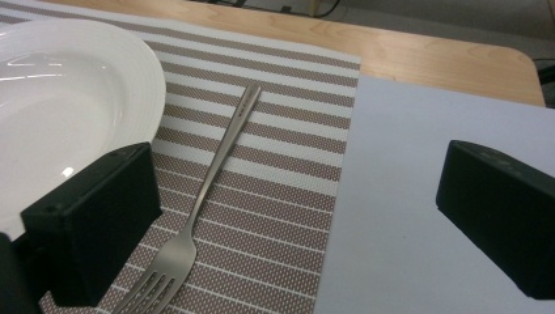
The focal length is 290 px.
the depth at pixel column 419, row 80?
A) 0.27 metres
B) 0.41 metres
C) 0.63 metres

A) 0.27 metres

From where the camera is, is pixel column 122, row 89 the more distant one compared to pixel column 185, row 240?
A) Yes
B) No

A) Yes

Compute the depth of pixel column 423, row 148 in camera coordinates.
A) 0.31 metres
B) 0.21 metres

B) 0.21 metres

